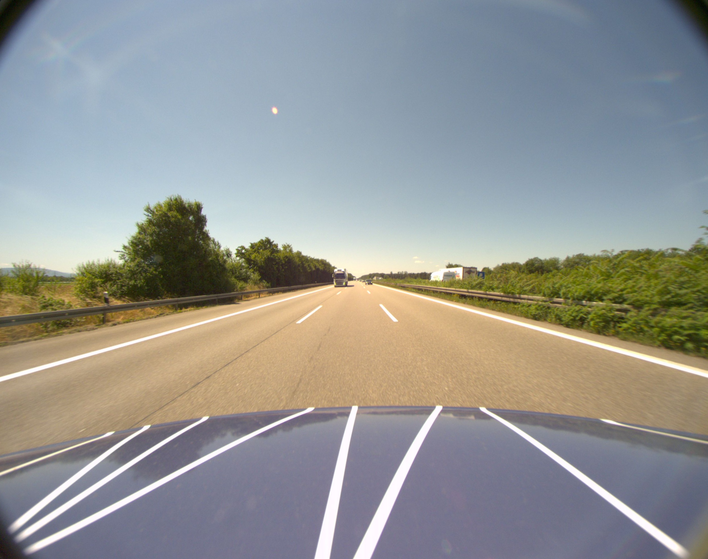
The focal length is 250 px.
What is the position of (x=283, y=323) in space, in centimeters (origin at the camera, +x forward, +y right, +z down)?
(978, -284, 161)

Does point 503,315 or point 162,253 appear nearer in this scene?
point 503,315

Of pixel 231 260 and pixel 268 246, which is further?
pixel 268 246

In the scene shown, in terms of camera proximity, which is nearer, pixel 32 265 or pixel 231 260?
pixel 32 265

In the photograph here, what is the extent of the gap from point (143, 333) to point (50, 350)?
83.5 inches

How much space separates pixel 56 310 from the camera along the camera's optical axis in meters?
10.0

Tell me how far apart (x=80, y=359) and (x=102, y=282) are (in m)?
10.5

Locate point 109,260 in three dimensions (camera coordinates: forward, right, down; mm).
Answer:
(15406, -15237, -1367)

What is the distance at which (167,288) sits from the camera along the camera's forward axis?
19030 millimetres

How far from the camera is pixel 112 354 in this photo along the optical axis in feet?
20.7

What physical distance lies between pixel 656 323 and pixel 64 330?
18.9 meters

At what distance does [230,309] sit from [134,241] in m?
7.84

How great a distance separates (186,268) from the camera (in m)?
18.6

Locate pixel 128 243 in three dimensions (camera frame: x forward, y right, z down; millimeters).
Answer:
(15813, -14437, -2485)

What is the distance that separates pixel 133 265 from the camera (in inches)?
585

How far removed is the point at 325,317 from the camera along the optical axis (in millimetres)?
10974

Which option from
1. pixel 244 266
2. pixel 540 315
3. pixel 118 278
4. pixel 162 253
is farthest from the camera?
pixel 244 266

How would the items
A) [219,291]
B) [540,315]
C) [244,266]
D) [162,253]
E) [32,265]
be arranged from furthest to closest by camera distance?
1. [244,266]
2. [219,291]
3. [162,253]
4. [32,265]
5. [540,315]

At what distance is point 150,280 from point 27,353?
422 inches

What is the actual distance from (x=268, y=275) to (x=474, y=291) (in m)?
29.2

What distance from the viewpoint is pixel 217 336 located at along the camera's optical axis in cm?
783

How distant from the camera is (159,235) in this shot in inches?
686

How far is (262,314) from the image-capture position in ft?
41.8
